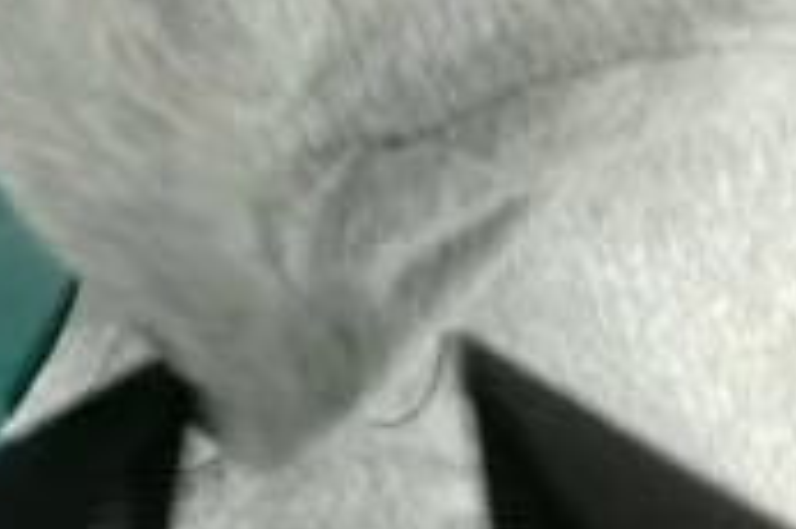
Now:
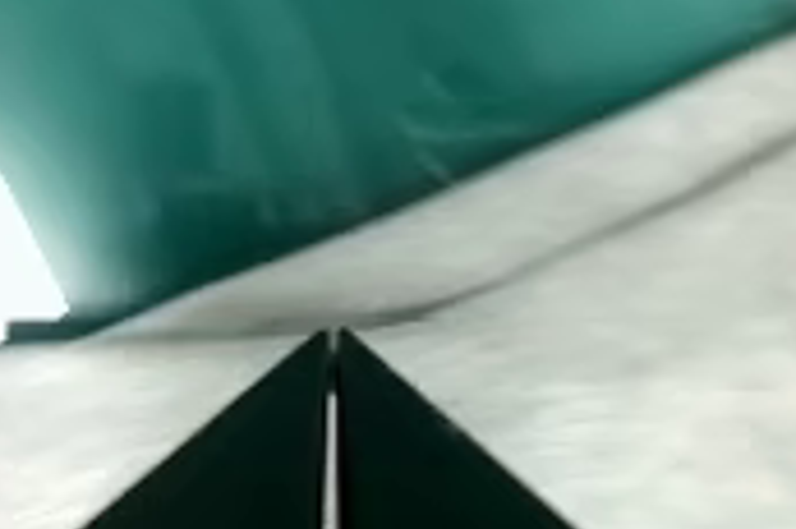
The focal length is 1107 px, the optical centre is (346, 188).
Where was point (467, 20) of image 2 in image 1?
out of view
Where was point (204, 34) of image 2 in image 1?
out of view
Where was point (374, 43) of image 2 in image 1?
out of view
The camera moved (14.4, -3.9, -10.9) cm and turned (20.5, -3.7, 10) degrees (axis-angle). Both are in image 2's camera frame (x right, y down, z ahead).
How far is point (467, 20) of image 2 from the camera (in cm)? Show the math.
In image 1: out of view, so can't triangulate
Depth by eye ≈ 27.4 cm
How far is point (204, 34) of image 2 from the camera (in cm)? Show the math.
In image 1: out of view, so can't triangulate
Depth by eye ≈ 26.8 cm
